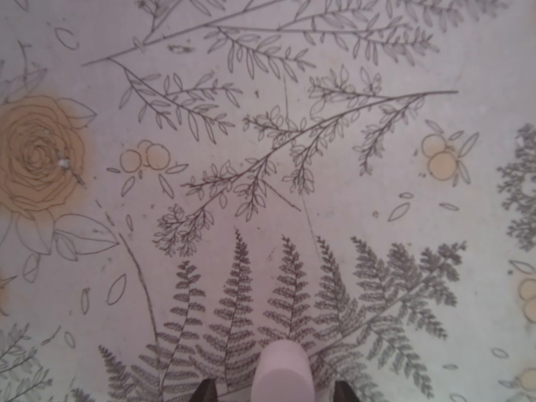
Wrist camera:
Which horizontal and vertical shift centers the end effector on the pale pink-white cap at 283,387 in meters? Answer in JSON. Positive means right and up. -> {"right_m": 0.000, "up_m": 0.012}
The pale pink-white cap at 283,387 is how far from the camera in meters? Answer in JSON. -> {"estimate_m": 0.083}
